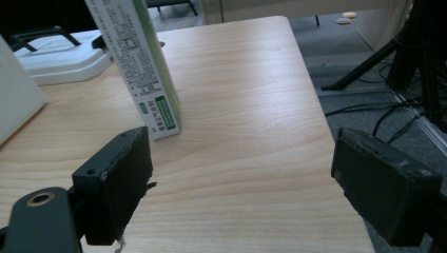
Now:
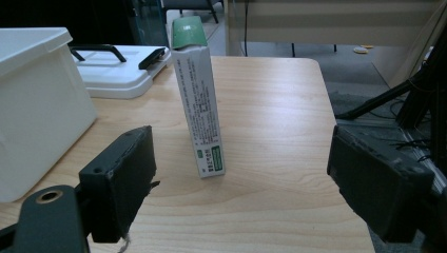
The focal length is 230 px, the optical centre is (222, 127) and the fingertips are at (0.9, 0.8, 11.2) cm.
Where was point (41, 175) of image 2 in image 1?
out of view
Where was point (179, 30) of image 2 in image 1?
out of view
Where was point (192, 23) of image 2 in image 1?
out of view
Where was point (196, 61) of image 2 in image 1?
out of view
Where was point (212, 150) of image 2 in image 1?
[156, 101]
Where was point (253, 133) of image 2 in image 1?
[217, 90]
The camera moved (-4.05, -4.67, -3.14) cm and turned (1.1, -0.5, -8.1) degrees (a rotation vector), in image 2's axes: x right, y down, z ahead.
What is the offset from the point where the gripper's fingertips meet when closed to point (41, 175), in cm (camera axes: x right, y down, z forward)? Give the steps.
Match in image 1: out of view, so can't triangulate
Depth ~ 25.4 cm
Right of the camera ~ -20.2 cm
Down from the camera ~ 5.4 cm
From the fingertips = (right, down, depth) - fingertips = (-20.2, 5.4, 25.4) - (0.9, 0.8, 11.2) = (-21.1, 4.6, 14.2) cm
Between the fingers? no
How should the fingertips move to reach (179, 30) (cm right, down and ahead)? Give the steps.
Match in image 1: out of view, so can't triangulate
Depth ~ 17.4 cm
Right of the camera = (x - centre x) * depth / focal length = (179 - 222) * 17.4 / 230 = -3.3 cm
Down from the camera = (y - centre y) * depth / focal length = (30 - 127) * 17.4 / 230 = -7.3 cm
From the fingertips = (right, down, depth) - fingertips = (-3.3, -7.3, 17.4) - (0.9, 0.8, 11.2) = (-4.2, -8.1, 6.2) cm
Between the fingers? no
